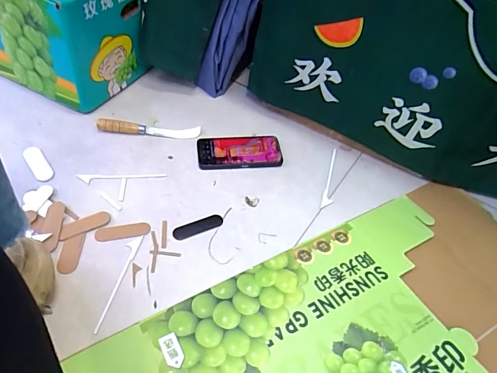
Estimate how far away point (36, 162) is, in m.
0.69
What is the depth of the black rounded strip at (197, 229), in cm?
62.8
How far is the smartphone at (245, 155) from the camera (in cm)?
73.7
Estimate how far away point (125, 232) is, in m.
0.61
